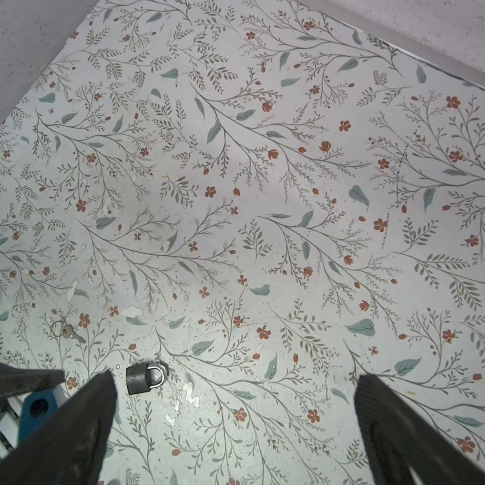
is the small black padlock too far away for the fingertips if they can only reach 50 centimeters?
No.
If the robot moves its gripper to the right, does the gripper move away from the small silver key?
Yes.
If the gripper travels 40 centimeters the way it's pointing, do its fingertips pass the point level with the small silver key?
Yes.
